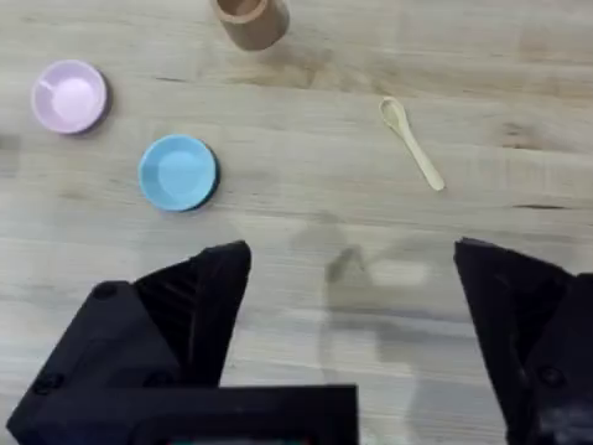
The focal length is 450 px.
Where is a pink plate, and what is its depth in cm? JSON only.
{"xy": [69, 91], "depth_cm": 48.0}
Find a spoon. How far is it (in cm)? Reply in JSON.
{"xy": [395, 117], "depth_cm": 46.6}
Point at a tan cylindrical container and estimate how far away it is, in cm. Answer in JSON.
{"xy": [254, 19], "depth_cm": 42.7}
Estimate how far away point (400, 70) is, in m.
0.47
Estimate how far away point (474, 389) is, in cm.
44.1
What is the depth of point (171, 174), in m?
0.47
